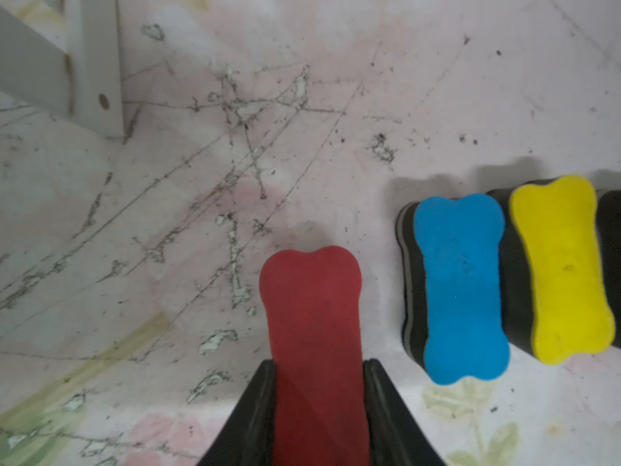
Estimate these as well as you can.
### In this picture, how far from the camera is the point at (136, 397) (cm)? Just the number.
12

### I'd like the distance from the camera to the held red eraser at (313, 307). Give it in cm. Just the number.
9

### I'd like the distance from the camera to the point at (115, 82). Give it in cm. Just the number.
11

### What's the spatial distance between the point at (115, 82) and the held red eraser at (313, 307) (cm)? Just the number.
12

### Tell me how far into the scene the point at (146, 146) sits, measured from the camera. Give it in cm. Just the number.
12

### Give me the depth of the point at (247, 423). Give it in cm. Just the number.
7

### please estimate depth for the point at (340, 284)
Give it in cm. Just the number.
10

